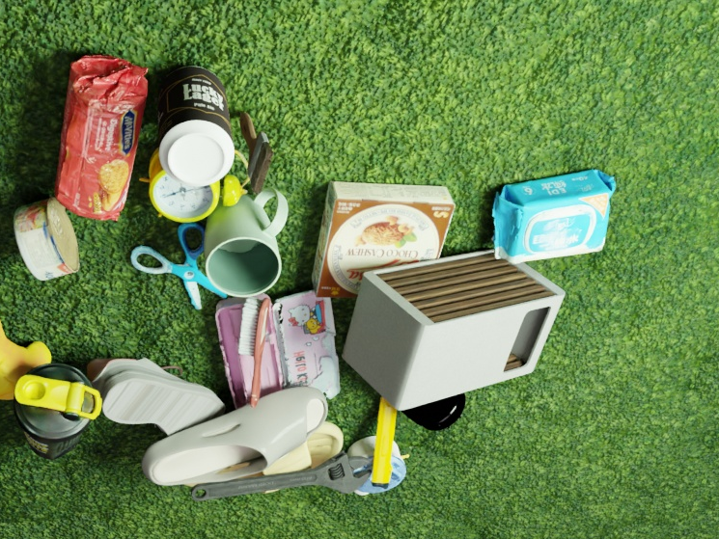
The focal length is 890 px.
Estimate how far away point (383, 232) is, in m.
1.04
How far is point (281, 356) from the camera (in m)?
1.16
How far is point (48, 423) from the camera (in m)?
1.07
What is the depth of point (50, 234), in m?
0.96
